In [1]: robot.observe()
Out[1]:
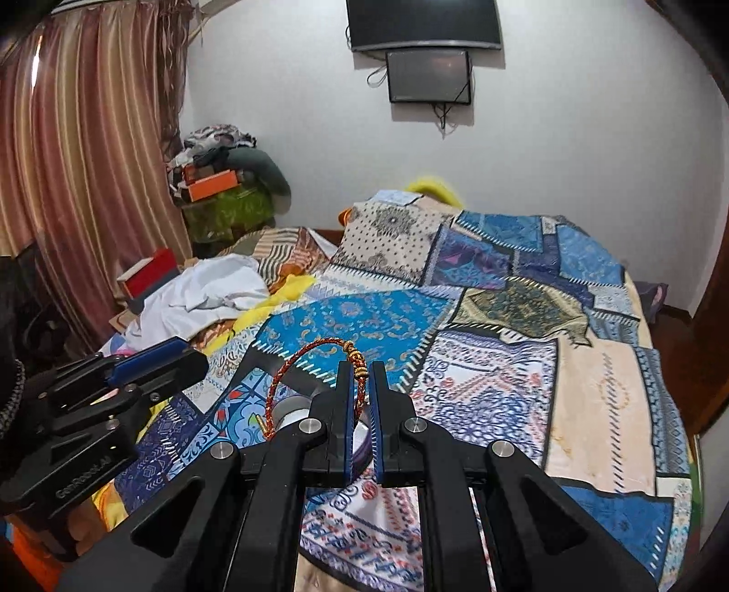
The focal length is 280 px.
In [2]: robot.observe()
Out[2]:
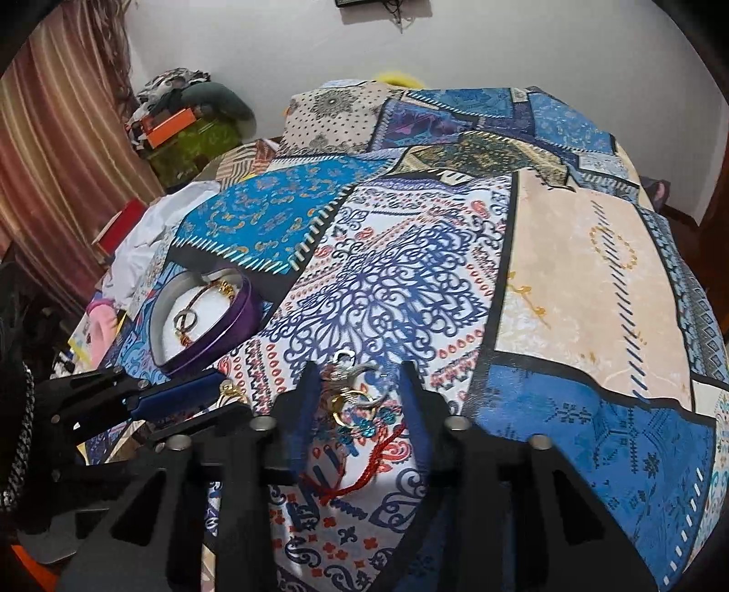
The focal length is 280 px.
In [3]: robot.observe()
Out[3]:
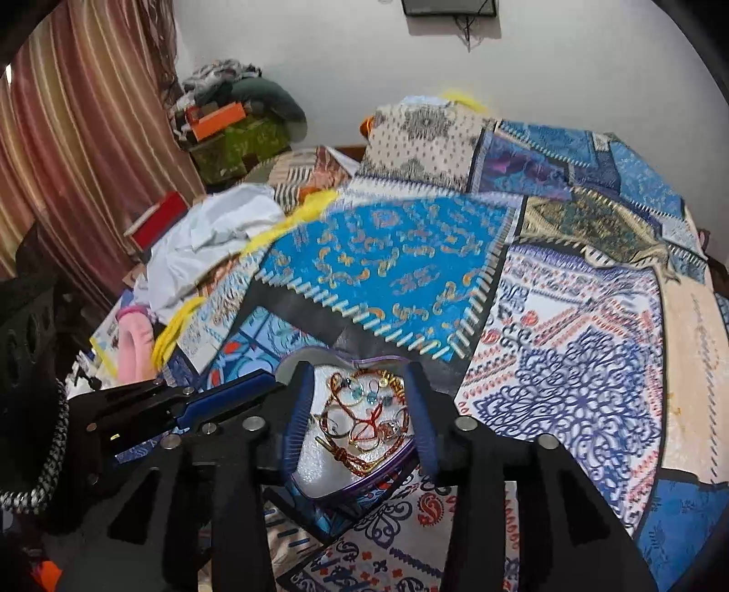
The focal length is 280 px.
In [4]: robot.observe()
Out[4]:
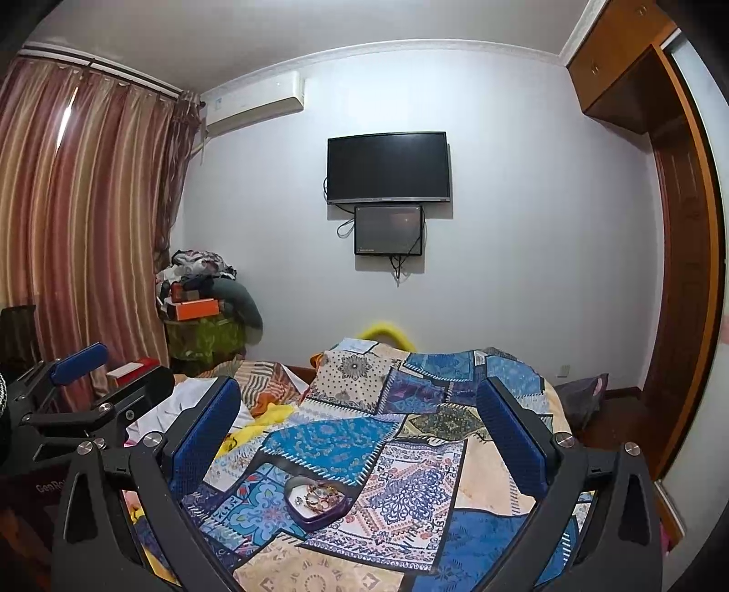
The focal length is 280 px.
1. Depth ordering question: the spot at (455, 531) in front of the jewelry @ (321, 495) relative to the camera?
Yes
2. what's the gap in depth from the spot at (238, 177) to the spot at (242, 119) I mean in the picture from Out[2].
Depth difference is 0.511 m.
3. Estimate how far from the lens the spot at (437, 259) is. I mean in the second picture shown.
The camera is 0.155 m from the spot at (437, 259).
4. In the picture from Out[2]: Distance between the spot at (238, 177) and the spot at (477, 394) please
0.987 m or so.
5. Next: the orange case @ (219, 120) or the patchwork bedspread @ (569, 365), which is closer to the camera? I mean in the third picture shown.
The patchwork bedspread is in front.
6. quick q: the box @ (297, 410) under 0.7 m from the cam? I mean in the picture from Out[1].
Yes
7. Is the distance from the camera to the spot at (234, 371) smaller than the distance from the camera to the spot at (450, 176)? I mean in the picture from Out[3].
Yes
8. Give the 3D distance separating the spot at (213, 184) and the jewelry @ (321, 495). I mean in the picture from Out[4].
approx 2.256 m
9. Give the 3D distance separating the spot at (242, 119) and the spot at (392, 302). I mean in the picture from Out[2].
approx 1.798 m
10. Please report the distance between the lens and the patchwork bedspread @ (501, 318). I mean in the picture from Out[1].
About 0.398 m from the camera.
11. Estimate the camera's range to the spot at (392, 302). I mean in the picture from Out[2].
0.146 m.
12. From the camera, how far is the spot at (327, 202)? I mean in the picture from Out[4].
1.650 m.
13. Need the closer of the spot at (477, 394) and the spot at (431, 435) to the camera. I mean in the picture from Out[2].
The closer one is the spot at (431, 435).
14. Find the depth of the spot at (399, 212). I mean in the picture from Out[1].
Estimated at 0.659 m.
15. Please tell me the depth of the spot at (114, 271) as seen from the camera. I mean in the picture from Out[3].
Approximately 1.158 m.
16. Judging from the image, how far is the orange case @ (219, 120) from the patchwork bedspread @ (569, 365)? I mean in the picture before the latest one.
Just about 1.545 m.
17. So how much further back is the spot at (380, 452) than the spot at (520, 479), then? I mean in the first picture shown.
I'd say 0.021 m.
